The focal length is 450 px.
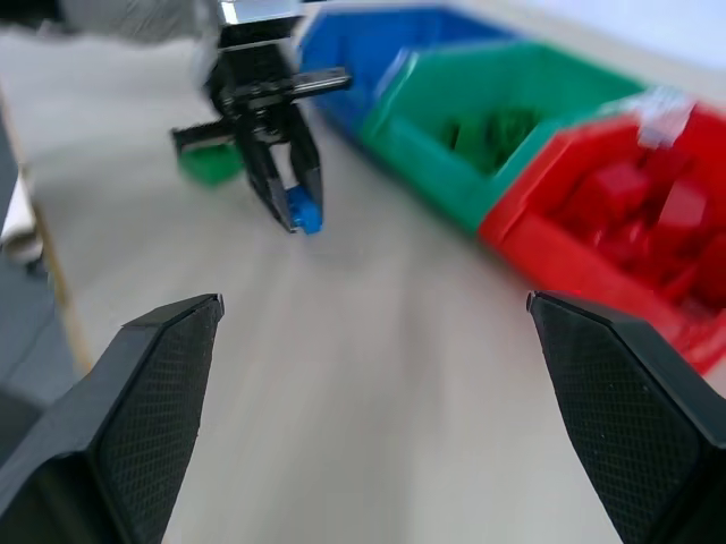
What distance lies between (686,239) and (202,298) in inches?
10.00

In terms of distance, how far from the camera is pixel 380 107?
295 mm

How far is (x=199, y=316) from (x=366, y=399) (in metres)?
0.122

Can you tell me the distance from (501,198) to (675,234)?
0.094 metres

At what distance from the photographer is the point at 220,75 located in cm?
24.7

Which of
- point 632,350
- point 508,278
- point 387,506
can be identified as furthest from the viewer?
point 508,278

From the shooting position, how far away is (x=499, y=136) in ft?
1.121

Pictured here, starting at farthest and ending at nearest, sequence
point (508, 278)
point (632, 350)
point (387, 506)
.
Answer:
1. point (508, 278)
2. point (387, 506)
3. point (632, 350)

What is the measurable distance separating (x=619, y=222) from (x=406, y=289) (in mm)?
120

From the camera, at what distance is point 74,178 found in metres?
0.288

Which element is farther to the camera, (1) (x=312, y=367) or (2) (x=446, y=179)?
(2) (x=446, y=179)

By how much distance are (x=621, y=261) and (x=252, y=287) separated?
184mm

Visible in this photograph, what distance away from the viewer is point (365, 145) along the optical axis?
0.303 metres

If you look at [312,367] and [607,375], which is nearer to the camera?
[607,375]

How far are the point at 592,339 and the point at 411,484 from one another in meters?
0.115

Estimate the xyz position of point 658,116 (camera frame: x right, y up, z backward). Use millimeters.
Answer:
(181, 93, -265)

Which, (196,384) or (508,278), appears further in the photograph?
(508,278)

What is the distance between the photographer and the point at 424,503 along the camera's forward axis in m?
0.163

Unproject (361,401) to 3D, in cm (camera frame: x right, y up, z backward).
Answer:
(0.2, -5.6, -19.2)

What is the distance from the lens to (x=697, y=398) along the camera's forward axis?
6.0 centimetres

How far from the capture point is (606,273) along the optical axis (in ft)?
0.680

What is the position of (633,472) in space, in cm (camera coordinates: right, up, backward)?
(4.2, -3.0, -6.7)

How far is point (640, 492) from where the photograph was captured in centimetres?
6.5
